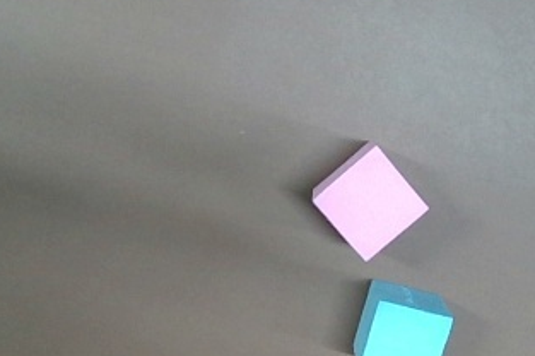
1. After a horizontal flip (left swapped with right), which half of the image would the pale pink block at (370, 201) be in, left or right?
Left
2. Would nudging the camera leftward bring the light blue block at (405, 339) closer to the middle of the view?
No
